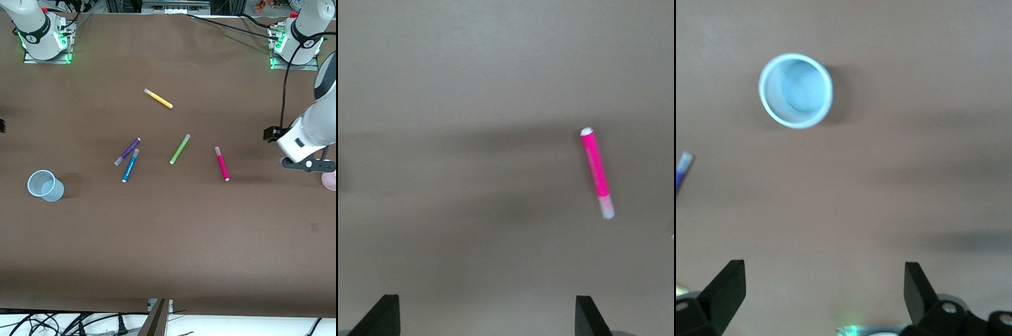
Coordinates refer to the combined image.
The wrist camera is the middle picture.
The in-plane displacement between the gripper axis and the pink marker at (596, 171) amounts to 13.0 centimetres to the right and 6.5 centimetres up.
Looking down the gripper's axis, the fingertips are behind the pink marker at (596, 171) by 24.5 centimetres.
